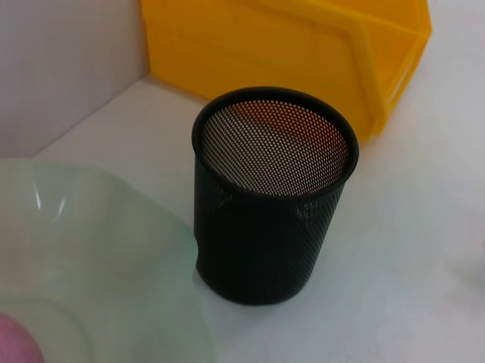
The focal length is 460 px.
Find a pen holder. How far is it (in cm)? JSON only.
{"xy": [273, 197], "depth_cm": 20.2}
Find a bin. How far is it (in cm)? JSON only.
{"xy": [289, 45], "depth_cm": 32.1}
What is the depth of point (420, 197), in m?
0.347
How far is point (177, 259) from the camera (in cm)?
24.8
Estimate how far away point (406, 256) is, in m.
0.308
